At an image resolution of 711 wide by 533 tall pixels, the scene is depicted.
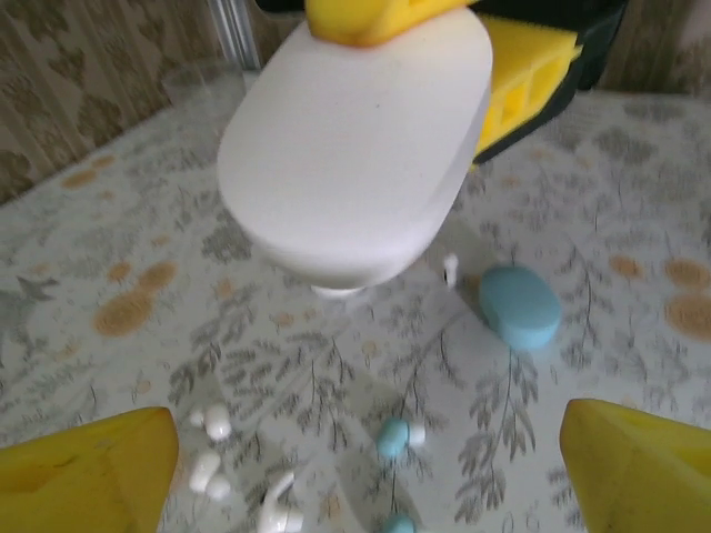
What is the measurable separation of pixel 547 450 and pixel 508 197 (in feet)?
0.76

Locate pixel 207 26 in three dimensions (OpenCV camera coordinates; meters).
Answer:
(-0.248, -0.393, 0.699)

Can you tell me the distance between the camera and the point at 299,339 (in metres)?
0.29

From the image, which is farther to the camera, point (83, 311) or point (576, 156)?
point (576, 156)

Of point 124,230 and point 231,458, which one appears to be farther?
point 124,230

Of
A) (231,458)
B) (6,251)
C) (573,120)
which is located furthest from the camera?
(573,120)

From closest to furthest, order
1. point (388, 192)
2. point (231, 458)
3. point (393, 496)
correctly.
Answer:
point (388, 192)
point (393, 496)
point (231, 458)

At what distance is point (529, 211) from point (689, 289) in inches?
5.01

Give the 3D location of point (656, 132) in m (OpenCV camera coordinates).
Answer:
(0.303, -0.137, 0.437)

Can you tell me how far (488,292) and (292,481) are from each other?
0.520 feet

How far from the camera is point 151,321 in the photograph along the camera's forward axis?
0.32 metres

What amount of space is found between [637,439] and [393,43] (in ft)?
0.25

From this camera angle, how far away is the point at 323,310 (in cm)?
31.0

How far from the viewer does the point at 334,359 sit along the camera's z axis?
279 millimetres

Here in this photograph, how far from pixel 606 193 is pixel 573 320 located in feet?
0.51

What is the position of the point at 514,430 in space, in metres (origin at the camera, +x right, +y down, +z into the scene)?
(0.084, 0.088, 0.231)

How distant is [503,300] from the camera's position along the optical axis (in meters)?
0.27

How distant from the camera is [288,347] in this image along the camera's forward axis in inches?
11.41

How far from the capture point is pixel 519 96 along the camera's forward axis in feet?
0.35

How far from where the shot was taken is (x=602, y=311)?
282 millimetres

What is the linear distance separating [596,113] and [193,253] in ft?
1.48

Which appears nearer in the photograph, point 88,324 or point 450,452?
point 450,452

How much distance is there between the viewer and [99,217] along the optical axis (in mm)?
439
